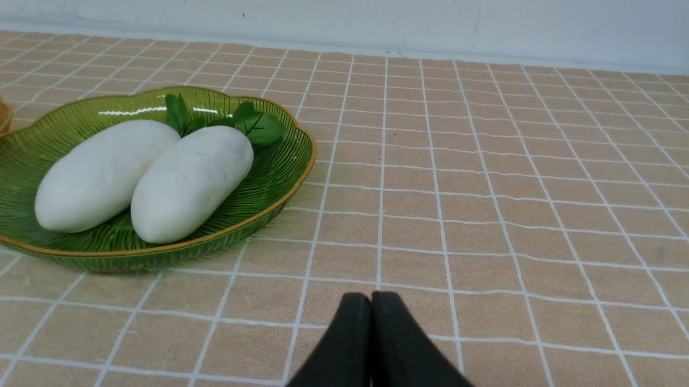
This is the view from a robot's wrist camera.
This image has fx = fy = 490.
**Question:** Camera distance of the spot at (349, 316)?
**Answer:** Around 10.1 cm

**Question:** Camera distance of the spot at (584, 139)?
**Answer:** Around 51.0 cm

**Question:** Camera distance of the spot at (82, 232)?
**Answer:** Around 34.3 cm

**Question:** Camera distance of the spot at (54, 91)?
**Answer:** Around 58.5 cm

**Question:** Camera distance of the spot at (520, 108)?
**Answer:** Around 56.7 cm

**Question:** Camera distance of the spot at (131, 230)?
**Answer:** Around 34.9 cm

